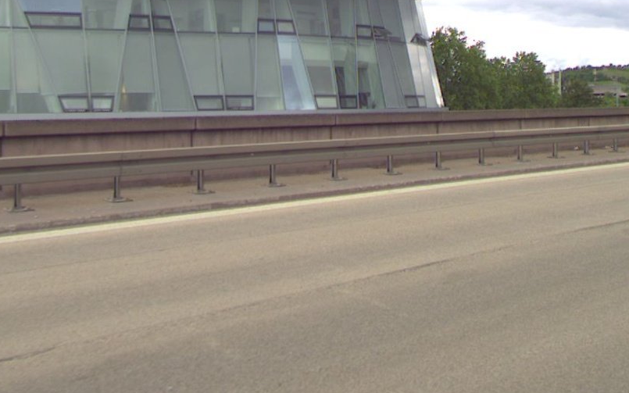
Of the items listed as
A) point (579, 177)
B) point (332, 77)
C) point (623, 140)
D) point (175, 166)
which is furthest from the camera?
point (332, 77)

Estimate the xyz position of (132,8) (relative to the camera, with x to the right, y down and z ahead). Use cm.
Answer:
(-819, -812, 3379)

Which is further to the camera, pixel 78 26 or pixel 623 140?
pixel 78 26

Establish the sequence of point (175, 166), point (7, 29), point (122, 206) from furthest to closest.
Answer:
1. point (7, 29)
2. point (175, 166)
3. point (122, 206)

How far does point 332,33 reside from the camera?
38552 millimetres

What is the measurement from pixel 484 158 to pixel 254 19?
22844 mm

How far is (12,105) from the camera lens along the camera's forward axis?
3092 centimetres

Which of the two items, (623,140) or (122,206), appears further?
(623,140)

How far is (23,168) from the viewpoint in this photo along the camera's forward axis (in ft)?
29.1

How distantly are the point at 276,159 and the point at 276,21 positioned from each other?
26.5m

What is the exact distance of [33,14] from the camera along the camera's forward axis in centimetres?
3231

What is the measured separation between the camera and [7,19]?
104ft

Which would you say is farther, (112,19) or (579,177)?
(112,19)

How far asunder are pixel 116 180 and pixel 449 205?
4.72 meters

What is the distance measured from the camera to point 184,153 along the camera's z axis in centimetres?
1034

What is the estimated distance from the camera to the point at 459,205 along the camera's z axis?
10210 mm

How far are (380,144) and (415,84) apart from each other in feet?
100

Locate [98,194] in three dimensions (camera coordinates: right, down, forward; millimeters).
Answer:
(-2913, -33, 10400)

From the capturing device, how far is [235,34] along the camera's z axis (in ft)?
117

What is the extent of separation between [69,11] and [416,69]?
63.6ft

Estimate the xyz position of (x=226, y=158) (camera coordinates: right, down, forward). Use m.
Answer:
(-1.23, -0.51, 10.79)

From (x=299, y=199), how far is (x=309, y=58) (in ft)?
91.1

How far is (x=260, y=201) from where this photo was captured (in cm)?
1046
